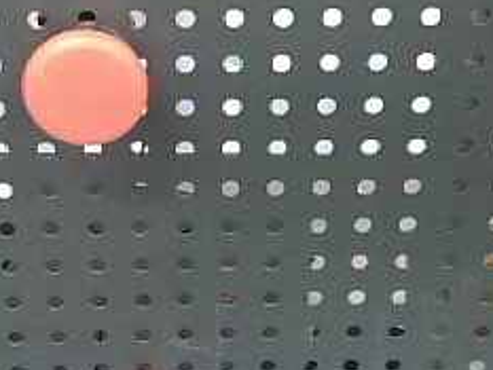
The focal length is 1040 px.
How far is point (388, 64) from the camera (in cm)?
34.1
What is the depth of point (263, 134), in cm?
35.2
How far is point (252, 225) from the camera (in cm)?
36.8
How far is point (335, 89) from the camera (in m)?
0.344
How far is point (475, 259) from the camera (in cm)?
37.6
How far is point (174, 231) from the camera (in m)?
0.369
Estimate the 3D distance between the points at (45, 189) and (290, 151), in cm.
8.6
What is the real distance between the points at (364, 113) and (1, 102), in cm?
12.1
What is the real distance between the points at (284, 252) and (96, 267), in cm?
6.8
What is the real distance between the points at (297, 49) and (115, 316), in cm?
12.2
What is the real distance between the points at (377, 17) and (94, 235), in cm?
12.4
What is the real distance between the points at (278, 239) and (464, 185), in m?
0.068
